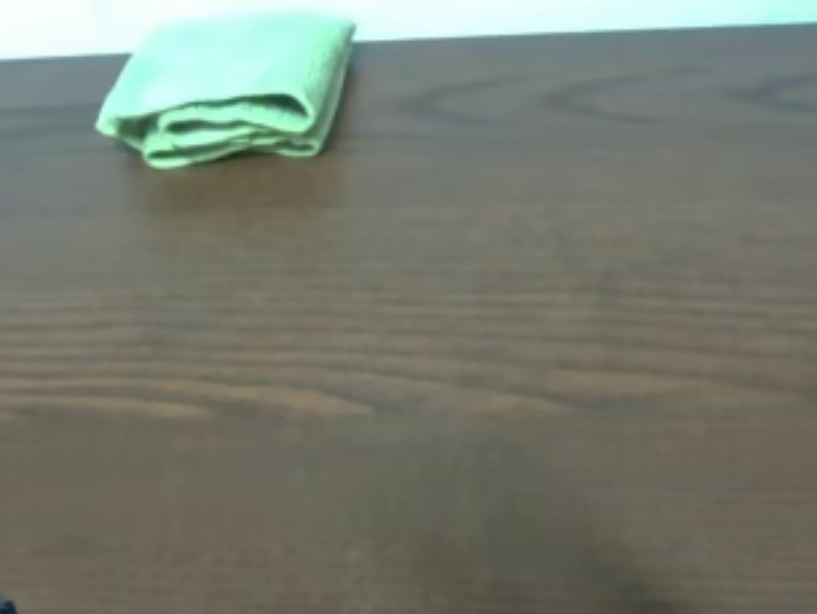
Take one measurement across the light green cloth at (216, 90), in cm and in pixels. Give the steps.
True span ≈ 12.9 cm
Edges: (106, 100), (340, 79)
Span in pixels = √((340 − 106)² + (100 − 79)²) = 235 px
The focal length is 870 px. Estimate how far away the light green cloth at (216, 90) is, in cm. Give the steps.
Distance = focal length × true span / span in pixels = 870 × 12.9 / 235 = 47.8 cm
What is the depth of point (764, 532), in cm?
27.7
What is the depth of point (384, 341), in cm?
36.1
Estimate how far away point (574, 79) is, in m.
0.536
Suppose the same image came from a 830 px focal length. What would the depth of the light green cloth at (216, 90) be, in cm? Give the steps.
Distance = focal length × true span / span in pixels = 830 × 12.9 / 235 = 45.6 cm
